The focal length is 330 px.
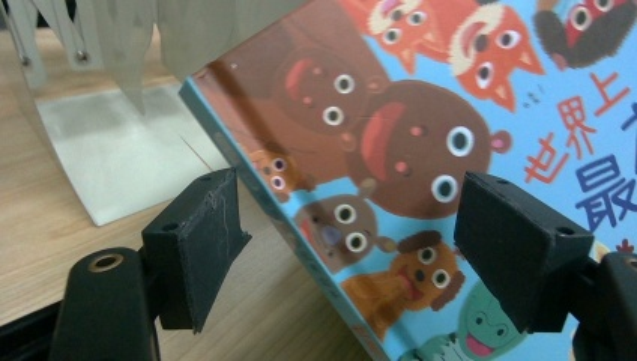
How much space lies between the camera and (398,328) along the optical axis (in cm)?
10.7

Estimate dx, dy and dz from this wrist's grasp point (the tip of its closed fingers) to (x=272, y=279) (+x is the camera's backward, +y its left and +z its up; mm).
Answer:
(-82, 37, -52)

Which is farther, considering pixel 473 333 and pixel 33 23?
pixel 33 23

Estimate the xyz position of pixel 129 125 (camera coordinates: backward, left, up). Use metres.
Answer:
(-0.260, 0.151, 0.044)

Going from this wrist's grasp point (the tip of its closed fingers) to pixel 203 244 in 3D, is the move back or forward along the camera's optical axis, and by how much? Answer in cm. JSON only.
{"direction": "back", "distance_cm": 3.9}

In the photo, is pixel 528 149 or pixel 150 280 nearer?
pixel 150 280

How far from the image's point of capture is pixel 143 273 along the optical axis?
0.062 metres

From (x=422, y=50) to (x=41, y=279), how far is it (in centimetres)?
21.0

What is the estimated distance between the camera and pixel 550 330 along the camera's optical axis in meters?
0.068

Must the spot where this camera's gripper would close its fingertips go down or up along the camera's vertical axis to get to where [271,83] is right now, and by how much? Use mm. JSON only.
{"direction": "up", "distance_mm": 35}

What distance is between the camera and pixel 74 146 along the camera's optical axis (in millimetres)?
230

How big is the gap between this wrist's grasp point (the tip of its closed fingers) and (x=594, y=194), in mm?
92

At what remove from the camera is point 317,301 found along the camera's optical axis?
192 millimetres

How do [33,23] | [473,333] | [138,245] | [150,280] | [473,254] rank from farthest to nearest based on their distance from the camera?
[33,23], [138,245], [473,333], [473,254], [150,280]

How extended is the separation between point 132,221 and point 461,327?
0.628ft

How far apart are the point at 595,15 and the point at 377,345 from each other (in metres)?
0.134

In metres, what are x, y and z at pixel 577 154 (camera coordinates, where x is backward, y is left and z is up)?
(-0.116, -0.094, 0.009)

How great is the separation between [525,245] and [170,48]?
0.303 m

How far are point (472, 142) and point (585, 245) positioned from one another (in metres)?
0.053

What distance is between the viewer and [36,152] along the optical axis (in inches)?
8.68

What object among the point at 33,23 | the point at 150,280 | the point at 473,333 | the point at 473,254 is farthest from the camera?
the point at 33,23

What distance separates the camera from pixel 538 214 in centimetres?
6.9

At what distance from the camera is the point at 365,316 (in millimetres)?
103

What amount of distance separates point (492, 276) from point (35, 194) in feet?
0.813

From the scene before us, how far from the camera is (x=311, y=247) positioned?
99 millimetres

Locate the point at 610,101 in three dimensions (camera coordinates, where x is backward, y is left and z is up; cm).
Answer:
(-11.6, -10.6, 2.8)

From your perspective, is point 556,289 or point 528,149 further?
point 528,149
